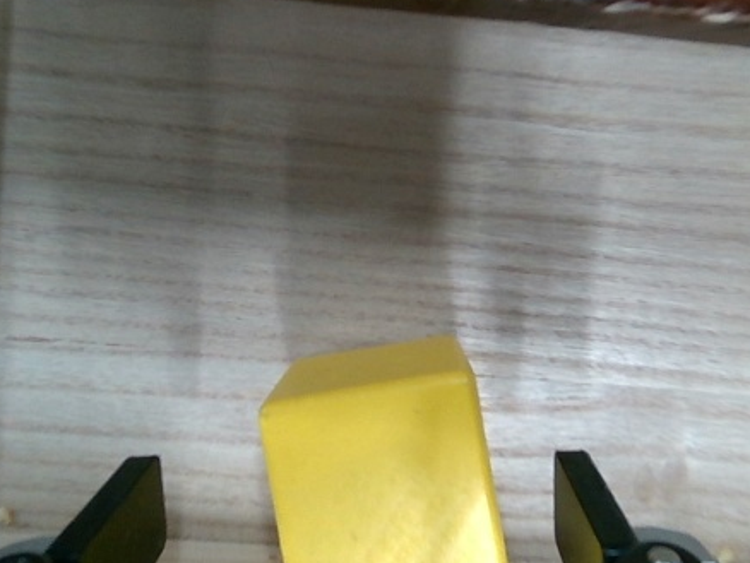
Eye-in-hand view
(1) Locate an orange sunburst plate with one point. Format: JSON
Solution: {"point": null}
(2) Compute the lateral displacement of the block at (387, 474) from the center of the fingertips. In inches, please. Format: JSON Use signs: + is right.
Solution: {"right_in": 0.3}
